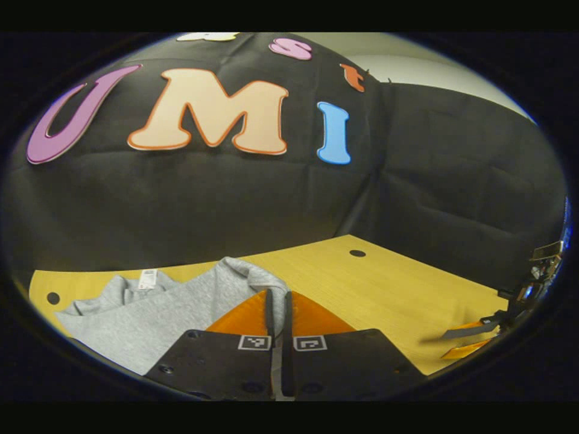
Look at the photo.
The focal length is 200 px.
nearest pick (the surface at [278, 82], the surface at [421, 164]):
the surface at [278, 82]
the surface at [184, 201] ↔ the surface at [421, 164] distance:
94 cm
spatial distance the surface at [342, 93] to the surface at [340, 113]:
10 cm
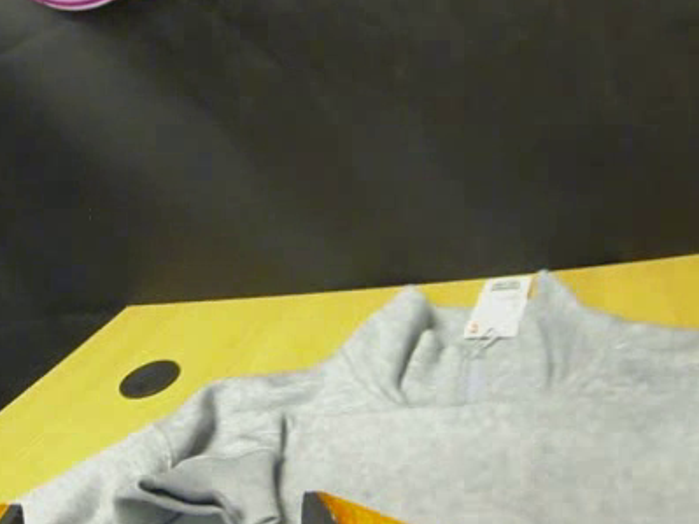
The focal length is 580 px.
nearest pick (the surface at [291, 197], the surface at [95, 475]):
the surface at [95, 475]
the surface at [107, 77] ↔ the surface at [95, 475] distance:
38 cm
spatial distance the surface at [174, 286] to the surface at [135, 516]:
36 cm
